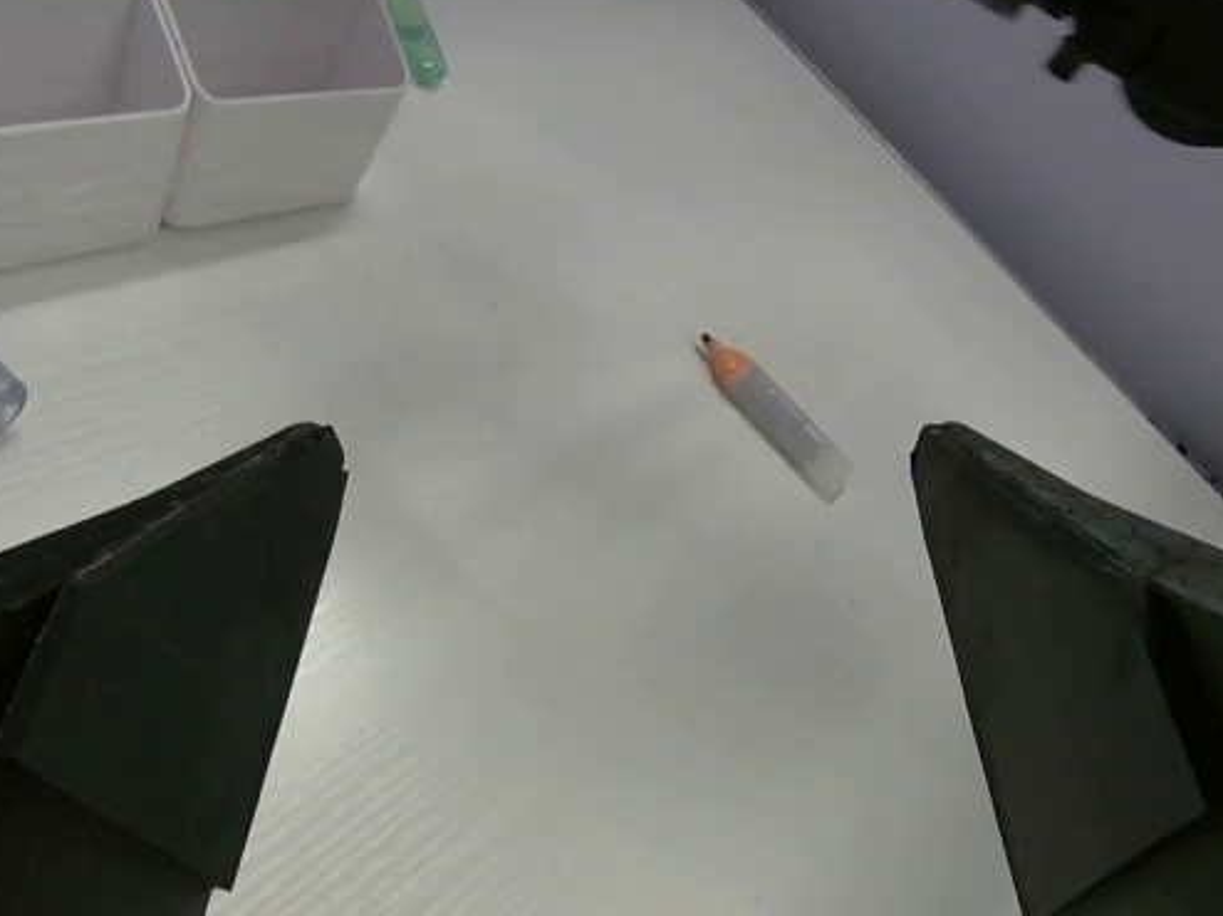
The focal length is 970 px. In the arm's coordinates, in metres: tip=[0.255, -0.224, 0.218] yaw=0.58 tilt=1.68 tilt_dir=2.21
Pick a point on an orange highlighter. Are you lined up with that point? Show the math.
Orange highlighter: at (746, 384)
Spot straight below the gripper: (312, 850)
Offset right in the picture ~ 0.153 m
Offset up in the picture ~ 0.238 m
Picture right, in the arm's axes = (cos(yaw), sin(yaw)) = (cos(0.58), sin(0.58)) = (0.836, 0.548)
Picture up, in the arm's axes = (-sin(yaw), cos(yaw)) = (-0.548, 0.836)
Move = offset right * picture right + offset up * picture up = 0.153 * (0.836, 0.548) + 0.238 * (-0.548, 0.836) = (-0.003, 0.283) m
Target = tip + move = (0.255, -0.224) + (-0.003, 0.283) = (0.252, 0.059) m
Distance to move = sqrt((-0.003)**2 + 0.283**2) = 0.283 m
Lined up (within 0.02 m)? 0.283 >= 0.02, so no
